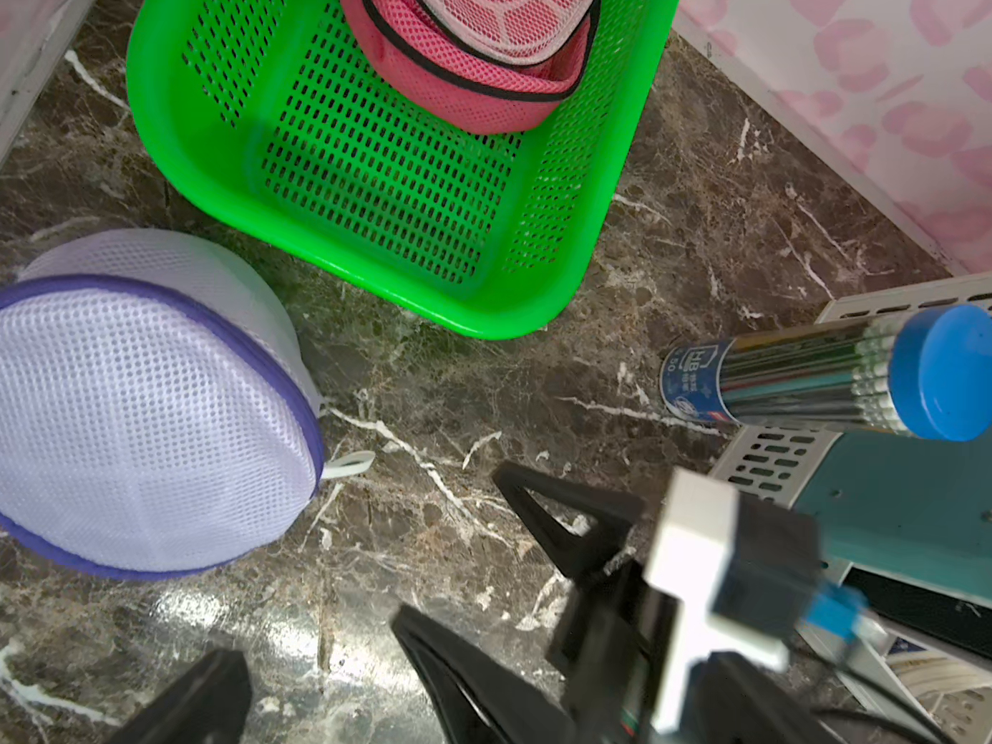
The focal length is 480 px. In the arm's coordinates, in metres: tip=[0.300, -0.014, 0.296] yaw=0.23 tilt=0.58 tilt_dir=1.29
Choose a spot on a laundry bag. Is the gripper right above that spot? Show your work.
Laundry bag: at (124, 399)
Spot straight below the gripper: (357, 486)
Error right in the image ≈ -0.109 m
Error up in the image ≈ 0.055 m
Image right, in the arm's axes = (cos(yaw), sin(yaw)) = (cos(0.23), sin(0.23)) = (0.974, 0.228)
Image up, in the arm's axes = (-sin(yaw), cos(yaw)) = (-0.228, 0.974)
Move = error right × image right + error up × image up = -0.109 × (0.974, 0.228) + 0.055 × (-0.228, 0.974) = (-0.119, 0.029) m
New position = tip + move = (0.300, -0.014) + (-0.119, 0.029) = (0.181, 0.015) m
Distance to move = √((-0.119)² + 0.029²) = 0.122 m
Lined up (within 0.02 m)? 0.122 ≥ 0.02, so no
